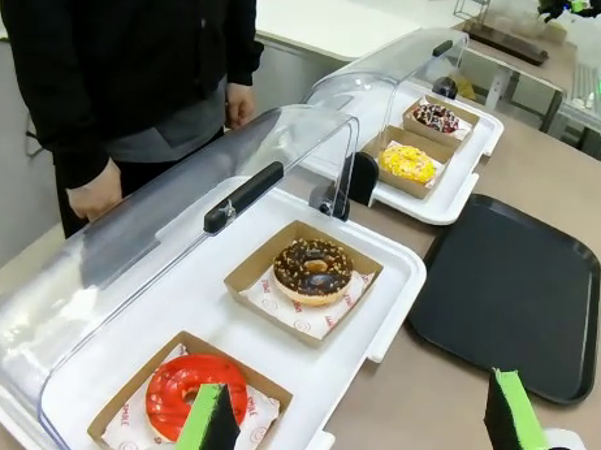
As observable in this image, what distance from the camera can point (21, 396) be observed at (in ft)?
0.804

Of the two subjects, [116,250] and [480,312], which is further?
[480,312]

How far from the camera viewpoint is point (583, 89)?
1697 mm

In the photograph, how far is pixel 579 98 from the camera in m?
1.589

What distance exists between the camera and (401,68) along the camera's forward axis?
0.721m

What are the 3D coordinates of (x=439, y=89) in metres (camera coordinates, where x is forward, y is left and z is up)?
(0.977, -0.300, 0.301)

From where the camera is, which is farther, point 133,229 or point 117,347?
point 117,347

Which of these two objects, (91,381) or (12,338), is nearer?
(12,338)

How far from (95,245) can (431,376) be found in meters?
0.363

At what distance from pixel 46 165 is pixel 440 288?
198.7 cm

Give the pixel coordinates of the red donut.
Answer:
(195,392)

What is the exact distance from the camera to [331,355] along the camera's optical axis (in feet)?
1.579

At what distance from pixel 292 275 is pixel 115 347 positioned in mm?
212

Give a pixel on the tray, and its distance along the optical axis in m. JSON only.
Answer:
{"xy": [510, 294], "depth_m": 0.594}

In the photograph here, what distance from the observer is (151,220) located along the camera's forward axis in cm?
35.4

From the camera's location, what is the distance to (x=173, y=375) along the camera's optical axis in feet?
1.352

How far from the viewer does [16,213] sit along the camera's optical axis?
1.719m

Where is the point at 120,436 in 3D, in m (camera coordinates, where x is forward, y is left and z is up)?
(0.379, 0.167, -0.190)

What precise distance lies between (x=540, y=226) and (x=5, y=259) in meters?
1.717
